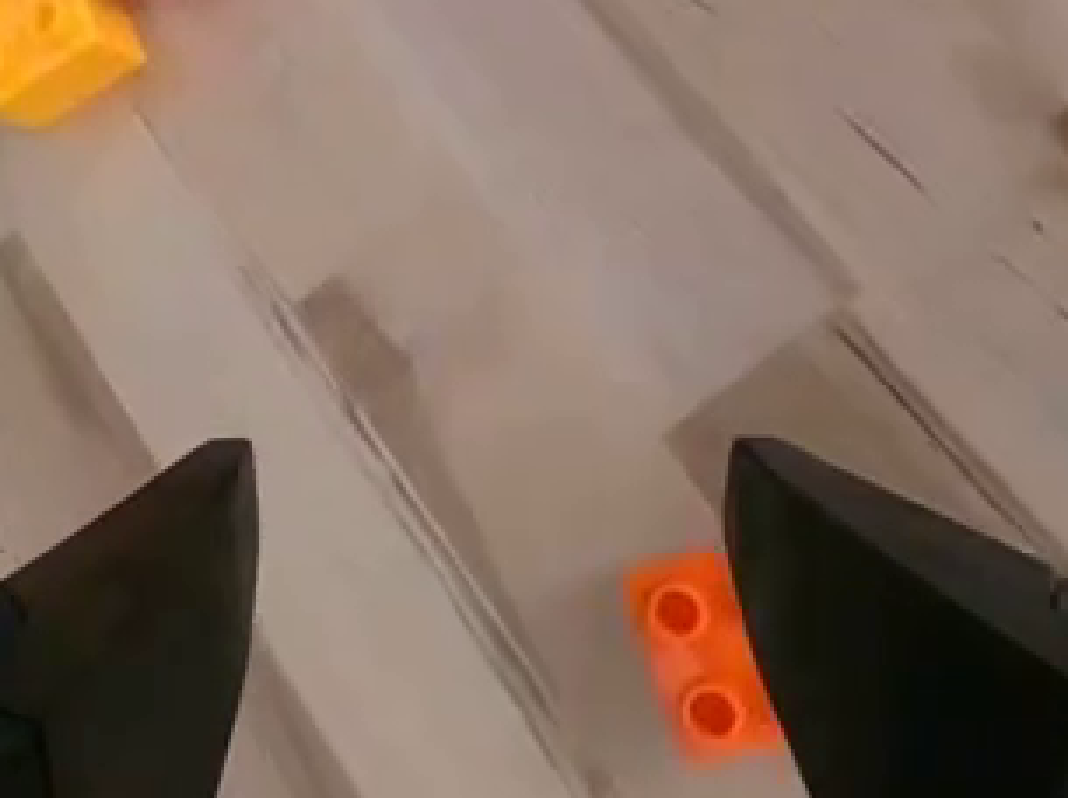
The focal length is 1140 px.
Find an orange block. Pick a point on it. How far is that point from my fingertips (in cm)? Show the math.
Where the fingertips would meet: pixel (509, 480), depth ≈ 10.9 cm
Orange block: pixel (695, 656), depth ≈ 18.0 cm
Forward = object depth - fingertip depth = 18.0 - 10.9 = 7.1 cm
Right of the fingertips ≈ 3.6 cm
Down from the fingertips ≈ 4.0 cm
Straight-line distance = √(forward² + right² + down²) = √(7.1² + 3.6² + 4.0²) = 8.9 cm
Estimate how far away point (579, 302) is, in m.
0.212
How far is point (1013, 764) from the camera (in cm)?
6.5
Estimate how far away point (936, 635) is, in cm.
7.2
